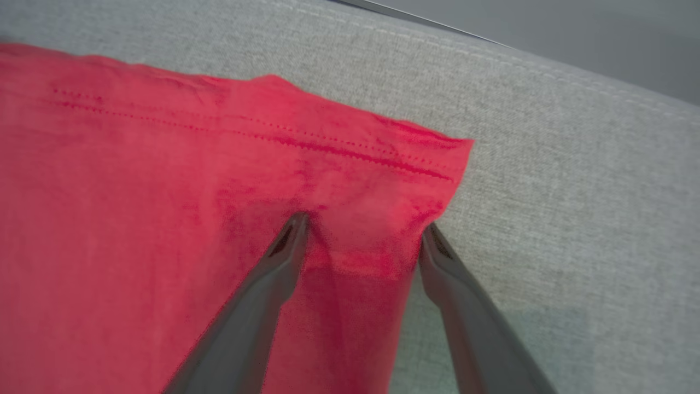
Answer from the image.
The estimated depth of pixel (448, 90) from the camera is 12 centimetres.
From the viewpoint of this photo, pixel (578, 265) is 10 centimetres away.
Pixel (158, 226) lies at roughly 12 centimetres from the camera.
From where the picture was taken, pixel (479, 71) is about 11 centimetres away.
By my estimate, pixel (437, 115) is 12 centimetres from the camera.
Seen from the camera, pixel (585, 249) lies at a depth of 10 centimetres.
